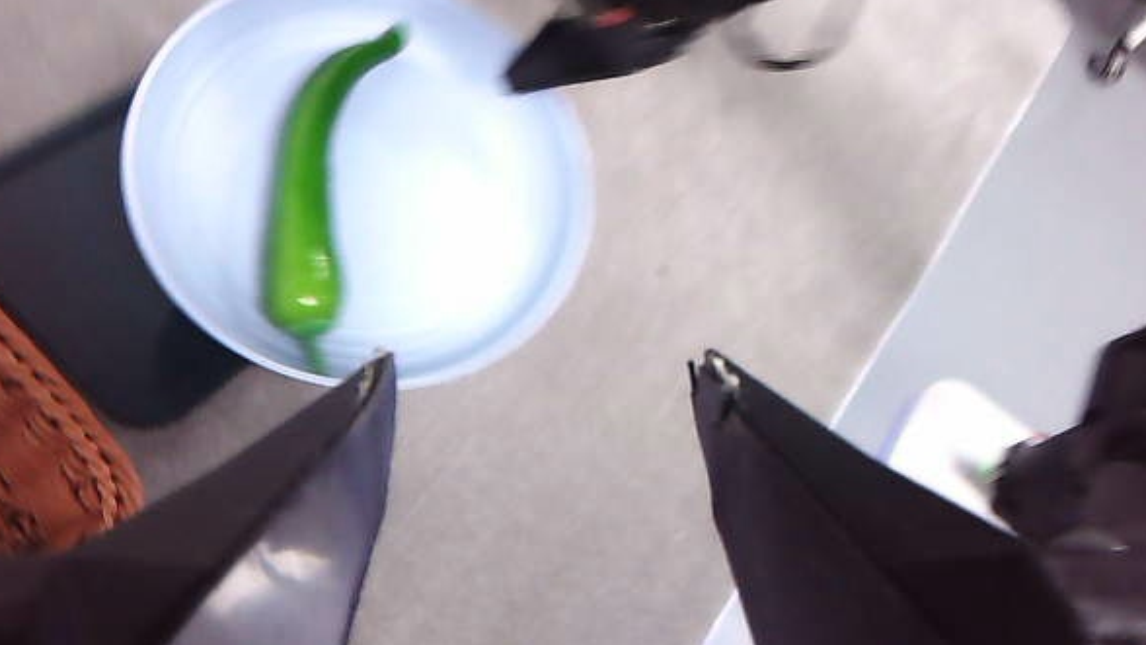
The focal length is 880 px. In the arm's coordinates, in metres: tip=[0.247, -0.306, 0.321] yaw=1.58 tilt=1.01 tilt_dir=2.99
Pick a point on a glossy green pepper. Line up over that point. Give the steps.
Glossy green pepper: pixel (303, 256)
Going straight down, the gripper lands: below the image
Gap right in the image ≈ -0.055 m
Gap up in the image ≈ 0.164 m
Image right, in the arm's axes = (cos(yaw), sin(yaw)) = (cos(1.58), sin(1.58)) = (-0.009, 1.000)
Image up, in the arm's axes = (-sin(yaw), cos(yaw)) = (-1.000, -0.009)
Move = gap right × image right + gap up × image up = -0.055 × (-0.009, 1.000) + 0.164 × (-1.000, -0.009) = (-0.164, -0.056) m
Goal = tip + move = (0.247, -0.306) + (-0.164, -0.056) = (0.083, -0.362) m
Distance to move = √((-0.164)² + (-0.056)²) = 0.173 m
Lined up before moving (within 0.02 m)? 0.173 ≥ 0.02, so no
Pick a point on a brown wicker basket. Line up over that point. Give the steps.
Brown wicker basket: pixel (16, 466)
Going straight down, the gripper lands: below the image
Gap right in the image ≈ -0.151 m
Gap up in the image ≈ 0.070 m
Image right, in the arm's axes = (cos(yaw), sin(yaw)) = (cos(1.58), sin(1.58)) = (-0.009, 1.000)
Image up, in the arm's axes = (-sin(yaw), cos(yaw)) = (-1.000, -0.009)
Move = gap right × image right + gap up × image up = -0.151 × (-0.009, 1.000) + 0.070 × (-1.000, -0.009) = (-0.069, -0.152) m
Goal = tip + move = (0.247, -0.306) + (-0.069, -0.152) = (0.178, -0.458) m
Distance to move = √((-0.069)² + (-0.152)²) = 0.167 m
Lined up before moving (within 0.02 m)? 0.167 ≥ 0.02, so no
